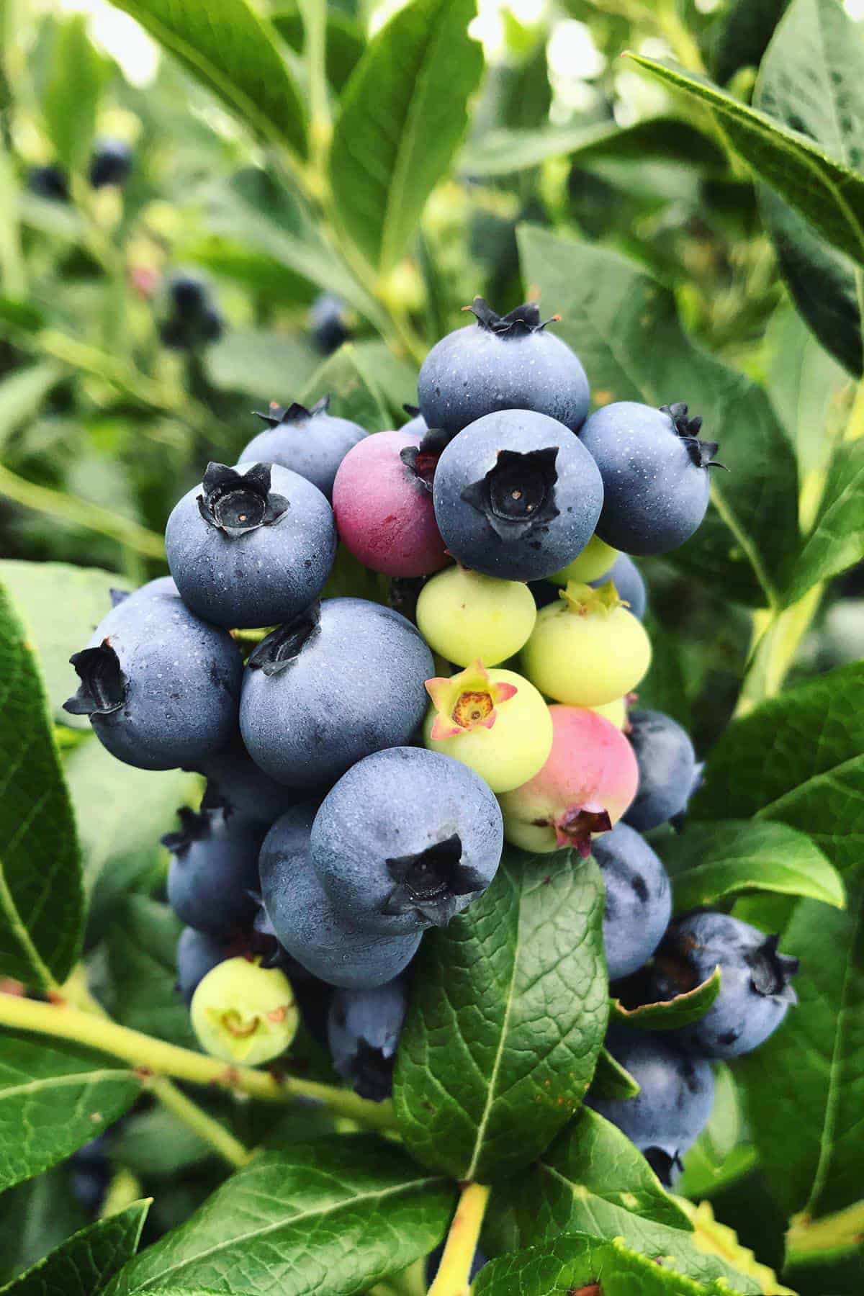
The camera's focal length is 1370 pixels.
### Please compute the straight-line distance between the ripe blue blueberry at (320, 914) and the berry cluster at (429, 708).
0.020 m

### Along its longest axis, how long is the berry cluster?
0.074 m

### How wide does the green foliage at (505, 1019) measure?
0.018 m

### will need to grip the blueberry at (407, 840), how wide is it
0.015 m

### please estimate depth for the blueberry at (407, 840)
0.107 m

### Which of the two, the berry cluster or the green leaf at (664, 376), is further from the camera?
the green leaf

